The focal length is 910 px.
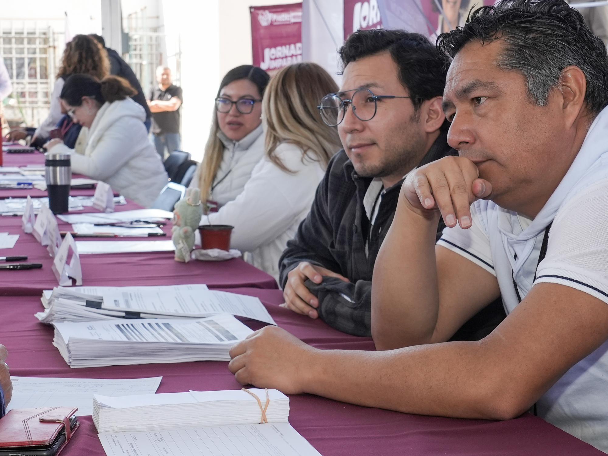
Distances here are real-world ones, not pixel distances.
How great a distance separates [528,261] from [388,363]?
15.1 inches

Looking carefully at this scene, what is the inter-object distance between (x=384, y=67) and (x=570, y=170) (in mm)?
916

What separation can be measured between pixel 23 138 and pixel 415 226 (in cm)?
651

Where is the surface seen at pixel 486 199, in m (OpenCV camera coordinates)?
(0.33, -0.05, 1.71)

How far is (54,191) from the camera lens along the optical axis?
337cm

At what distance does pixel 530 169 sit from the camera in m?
1.51

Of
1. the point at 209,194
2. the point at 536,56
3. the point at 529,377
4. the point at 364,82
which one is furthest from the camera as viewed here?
the point at 209,194

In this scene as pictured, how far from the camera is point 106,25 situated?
9.00 metres

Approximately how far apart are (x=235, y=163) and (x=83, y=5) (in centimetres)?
1593

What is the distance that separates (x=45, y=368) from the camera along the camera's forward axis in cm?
146

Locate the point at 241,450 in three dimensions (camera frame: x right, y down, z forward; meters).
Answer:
(-0.08, 0.27, 1.10)

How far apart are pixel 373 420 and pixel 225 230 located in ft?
4.54

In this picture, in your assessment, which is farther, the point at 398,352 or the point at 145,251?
the point at 145,251

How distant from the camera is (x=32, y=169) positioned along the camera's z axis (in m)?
5.05

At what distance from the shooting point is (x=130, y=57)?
46.5 feet

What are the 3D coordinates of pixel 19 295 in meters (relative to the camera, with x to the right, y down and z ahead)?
(-0.67, 0.16, 2.08)

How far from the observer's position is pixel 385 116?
7.41 ft

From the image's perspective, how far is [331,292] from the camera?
1902 millimetres

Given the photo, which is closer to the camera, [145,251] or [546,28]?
[546,28]

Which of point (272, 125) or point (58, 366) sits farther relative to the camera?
point (272, 125)

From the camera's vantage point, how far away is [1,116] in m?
7.80

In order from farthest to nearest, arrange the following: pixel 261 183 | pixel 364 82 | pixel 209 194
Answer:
pixel 209 194 > pixel 261 183 > pixel 364 82

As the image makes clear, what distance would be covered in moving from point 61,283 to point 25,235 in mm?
936
